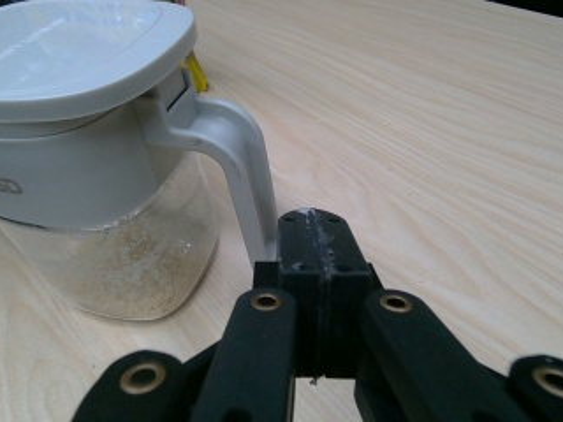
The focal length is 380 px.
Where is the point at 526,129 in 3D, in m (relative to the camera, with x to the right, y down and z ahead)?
(0.169, -0.056, 0.266)

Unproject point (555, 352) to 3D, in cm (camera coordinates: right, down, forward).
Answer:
(11.2, 5.8, 15.9)

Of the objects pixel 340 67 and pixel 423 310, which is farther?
pixel 340 67

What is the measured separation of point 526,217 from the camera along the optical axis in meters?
0.210

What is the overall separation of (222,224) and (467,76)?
0.246 m

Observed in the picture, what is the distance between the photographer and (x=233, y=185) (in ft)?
0.420

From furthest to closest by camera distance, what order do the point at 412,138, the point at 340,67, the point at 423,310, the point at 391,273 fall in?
the point at 340,67 → the point at 412,138 → the point at 391,273 → the point at 423,310

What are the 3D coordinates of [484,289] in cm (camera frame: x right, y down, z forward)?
(9.5, 3.7, 18.1)

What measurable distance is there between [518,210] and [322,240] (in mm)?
173

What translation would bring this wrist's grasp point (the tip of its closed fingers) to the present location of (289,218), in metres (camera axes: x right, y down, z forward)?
(-0.003, -0.004, -0.004)

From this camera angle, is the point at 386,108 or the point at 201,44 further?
the point at 201,44

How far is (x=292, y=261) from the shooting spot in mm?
81

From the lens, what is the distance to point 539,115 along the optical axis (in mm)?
278

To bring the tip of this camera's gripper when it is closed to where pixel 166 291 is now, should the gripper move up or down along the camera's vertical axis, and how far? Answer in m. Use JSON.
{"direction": "down", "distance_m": 0.028}

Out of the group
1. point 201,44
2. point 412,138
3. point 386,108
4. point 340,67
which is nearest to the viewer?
point 412,138

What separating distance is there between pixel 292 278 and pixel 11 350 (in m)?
0.160

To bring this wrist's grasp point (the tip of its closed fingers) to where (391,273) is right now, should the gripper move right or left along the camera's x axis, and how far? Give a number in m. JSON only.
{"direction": "right", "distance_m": 0.048}

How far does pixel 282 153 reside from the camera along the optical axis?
0.844 ft

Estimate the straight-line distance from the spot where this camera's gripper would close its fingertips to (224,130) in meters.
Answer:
0.043

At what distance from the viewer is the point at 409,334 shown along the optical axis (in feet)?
0.201

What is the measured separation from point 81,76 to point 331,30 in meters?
0.356

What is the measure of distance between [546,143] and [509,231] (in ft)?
0.301

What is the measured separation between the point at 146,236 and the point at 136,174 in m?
0.029

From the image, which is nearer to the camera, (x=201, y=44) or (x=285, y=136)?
(x=285, y=136)

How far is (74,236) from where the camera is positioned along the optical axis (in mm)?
128

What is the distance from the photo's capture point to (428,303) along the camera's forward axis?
176mm

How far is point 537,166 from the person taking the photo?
239 mm
